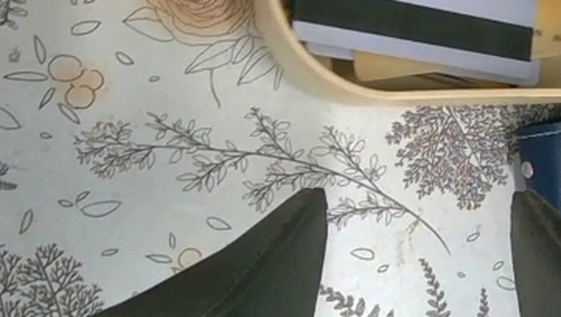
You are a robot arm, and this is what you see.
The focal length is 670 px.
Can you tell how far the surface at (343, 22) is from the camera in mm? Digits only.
213
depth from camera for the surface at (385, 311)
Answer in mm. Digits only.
241
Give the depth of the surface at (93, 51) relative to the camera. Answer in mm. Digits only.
227
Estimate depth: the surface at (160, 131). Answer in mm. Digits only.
230
